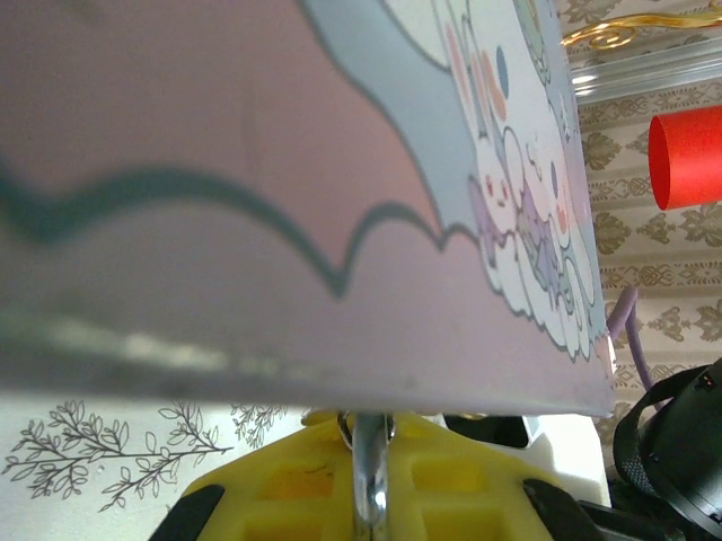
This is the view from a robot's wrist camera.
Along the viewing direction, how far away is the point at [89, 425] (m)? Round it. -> about 0.09 meters
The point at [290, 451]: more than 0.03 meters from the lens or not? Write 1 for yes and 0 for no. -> 1
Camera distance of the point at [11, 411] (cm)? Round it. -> about 8 centimeters
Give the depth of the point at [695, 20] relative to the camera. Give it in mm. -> about 333 millimeters
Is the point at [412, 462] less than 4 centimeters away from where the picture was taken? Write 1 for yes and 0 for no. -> 0
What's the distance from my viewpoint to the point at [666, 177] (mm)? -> about 365 millimeters
